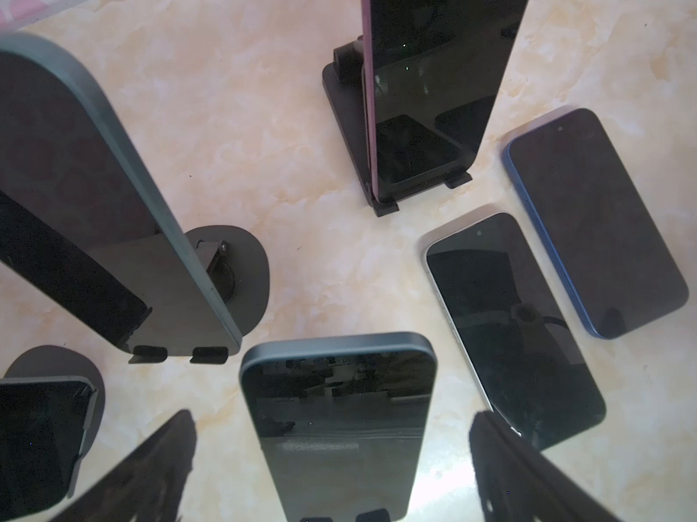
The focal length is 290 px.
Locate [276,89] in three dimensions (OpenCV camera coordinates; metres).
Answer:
(-0.059, -0.130, 0.234)

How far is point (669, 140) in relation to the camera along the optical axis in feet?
0.765

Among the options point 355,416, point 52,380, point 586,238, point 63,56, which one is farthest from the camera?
point 586,238

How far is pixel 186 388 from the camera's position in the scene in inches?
8.12

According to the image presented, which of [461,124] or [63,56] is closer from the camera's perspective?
[63,56]

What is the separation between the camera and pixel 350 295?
21.6 cm

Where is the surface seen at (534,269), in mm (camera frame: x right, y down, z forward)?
(129, 6, 211)

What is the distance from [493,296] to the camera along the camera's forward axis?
209 mm

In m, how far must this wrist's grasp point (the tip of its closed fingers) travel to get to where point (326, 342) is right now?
0.025

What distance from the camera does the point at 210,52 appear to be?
237 millimetres

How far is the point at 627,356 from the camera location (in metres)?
0.215

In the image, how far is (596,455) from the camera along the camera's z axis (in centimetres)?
20.7

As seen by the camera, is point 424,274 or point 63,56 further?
point 424,274

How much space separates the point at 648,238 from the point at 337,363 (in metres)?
0.247

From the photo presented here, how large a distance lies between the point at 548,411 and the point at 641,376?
7.3 centimetres

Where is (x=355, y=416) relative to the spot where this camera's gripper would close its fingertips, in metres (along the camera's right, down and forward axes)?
(0.008, 0.007, 0.022)

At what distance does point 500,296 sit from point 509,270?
19mm

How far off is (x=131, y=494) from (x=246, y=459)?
165mm

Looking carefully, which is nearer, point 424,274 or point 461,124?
point 461,124

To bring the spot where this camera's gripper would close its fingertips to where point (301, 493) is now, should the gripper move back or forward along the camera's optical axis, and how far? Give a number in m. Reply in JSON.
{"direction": "forward", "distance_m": 0.055}

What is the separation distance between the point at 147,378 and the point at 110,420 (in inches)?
1.50

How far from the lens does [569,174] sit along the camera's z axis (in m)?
0.219

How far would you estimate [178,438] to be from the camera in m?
0.081

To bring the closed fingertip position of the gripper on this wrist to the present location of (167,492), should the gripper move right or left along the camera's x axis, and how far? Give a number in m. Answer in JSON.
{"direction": "left", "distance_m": 0.042}

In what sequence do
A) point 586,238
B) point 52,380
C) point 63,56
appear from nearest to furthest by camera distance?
point 63,56
point 52,380
point 586,238

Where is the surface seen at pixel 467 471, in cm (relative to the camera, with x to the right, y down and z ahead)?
(8.0, 13.5, 20.4)

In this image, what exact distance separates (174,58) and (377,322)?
26.2cm
